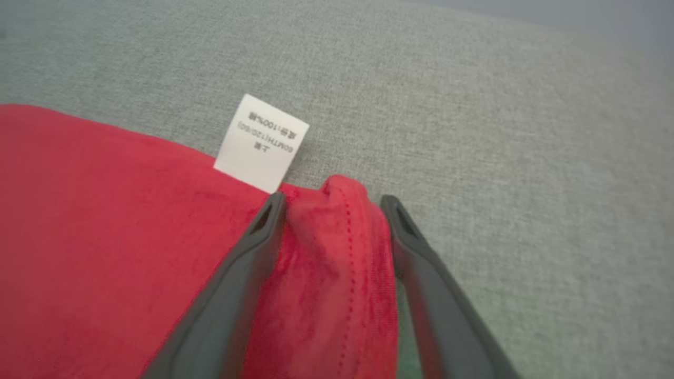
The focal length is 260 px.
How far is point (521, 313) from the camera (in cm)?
8.4
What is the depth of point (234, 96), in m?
0.123
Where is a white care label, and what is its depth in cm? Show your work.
Location: (261, 142)
Edge pixels: (242, 180), (277, 108)
Size in the image = sqrt((277 - 242)^2 + (180 - 108)^2) = 80 px
Physical size ≈ 3.0 cm
Distance from the camera = focal length * physical size / size in the image = 260 * 3.0 / 80 = 9.8 cm
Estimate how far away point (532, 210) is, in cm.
10.1
